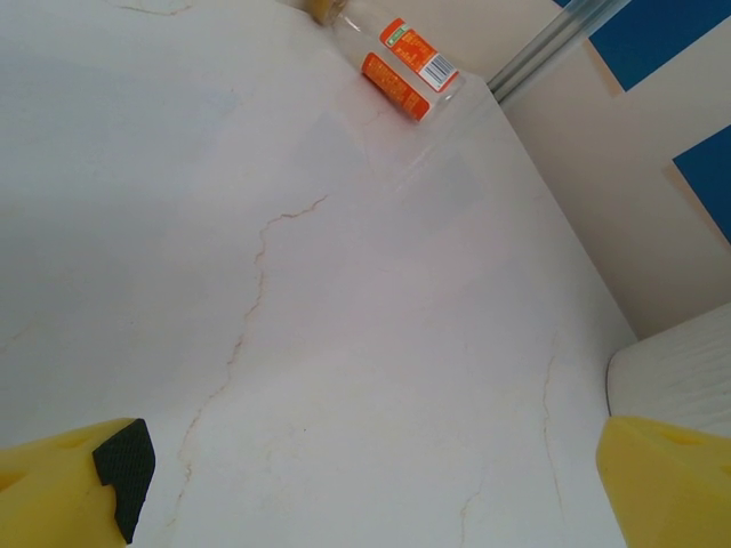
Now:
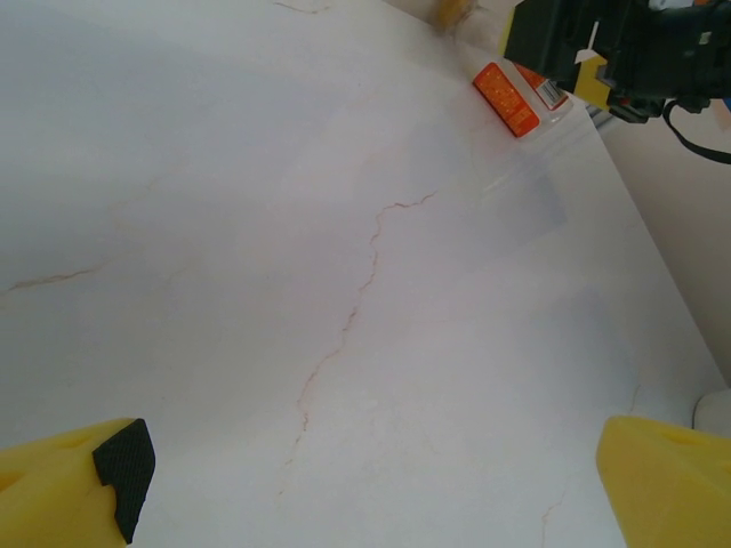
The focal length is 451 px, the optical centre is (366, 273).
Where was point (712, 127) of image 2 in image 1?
[602, 92]
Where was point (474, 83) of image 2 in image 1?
[363, 73]
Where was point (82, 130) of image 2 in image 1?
out of view
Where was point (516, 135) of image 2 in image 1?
[414, 120]
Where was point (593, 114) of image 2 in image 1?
[494, 89]
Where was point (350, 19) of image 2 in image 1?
[216, 19]
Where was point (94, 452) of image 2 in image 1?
on the gripper
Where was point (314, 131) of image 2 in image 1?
[180, 149]
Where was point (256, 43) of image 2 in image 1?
[100, 58]
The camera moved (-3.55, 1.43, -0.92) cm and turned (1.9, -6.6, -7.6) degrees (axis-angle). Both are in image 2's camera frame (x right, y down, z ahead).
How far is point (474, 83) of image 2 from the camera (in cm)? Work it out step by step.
Same point in image 1: (363, 73)
Lens distortion: small
Without the rotation = (363, 73) rotated by (-1.9, 6.6, 7.6) degrees = (440, 94)
Parallax in x = 440 - 474 = -34 px
Pixels from centre = 440 - 366 = 74 px
Depth = (focal length * move right - pixels from centre * move ahead) / parallax = (451 * (-3.55) - 74 * (-0.92)) / (-34) = (-1601.05 - (-68.08)) / (-34) = -1532.97 / (-34) = 45.1 cm
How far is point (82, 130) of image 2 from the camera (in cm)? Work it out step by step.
Same point in image 1: out of view, so can't triangulate
Depth by eye ~ 19.5 cm
